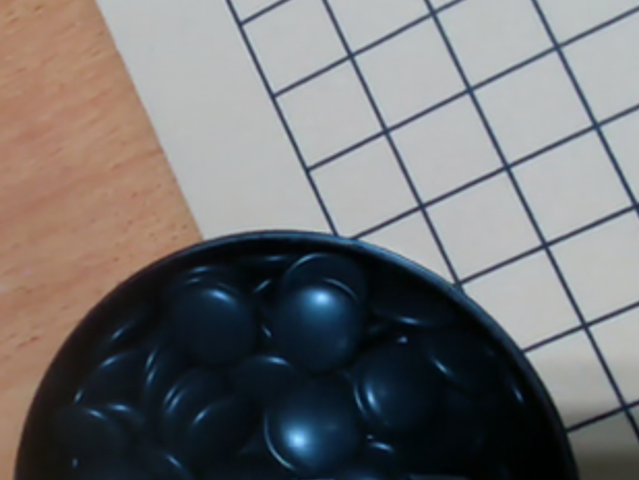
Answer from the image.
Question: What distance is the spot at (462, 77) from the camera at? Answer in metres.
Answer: 0.26 metres

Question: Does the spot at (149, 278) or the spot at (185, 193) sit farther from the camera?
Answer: The spot at (185, 193)

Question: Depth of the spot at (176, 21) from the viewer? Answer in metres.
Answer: 0.27 metres

